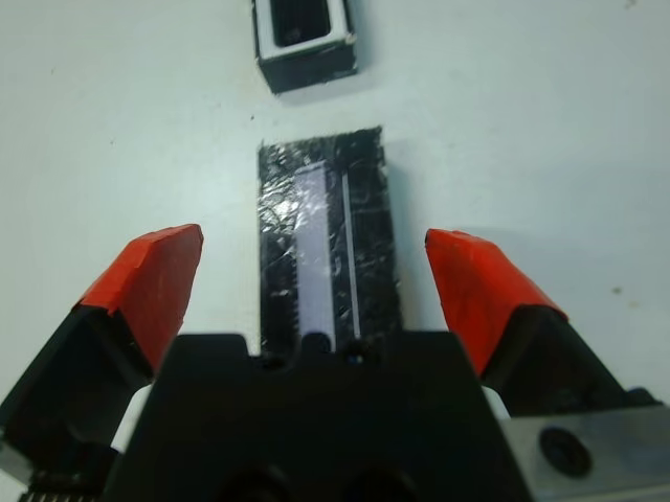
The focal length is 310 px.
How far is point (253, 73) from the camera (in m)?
0.183
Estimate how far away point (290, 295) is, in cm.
12.5
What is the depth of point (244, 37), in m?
0.189
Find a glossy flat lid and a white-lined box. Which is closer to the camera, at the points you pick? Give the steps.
Glossy flat lid: pixel (326, 234), depth ≈ 12.8 cm
White-lined box: pixel (303, 37), depth ≈ 15.4 cm
Compare the depths: 12.8 < 15.4
Closer to the camera: glossy flat lid
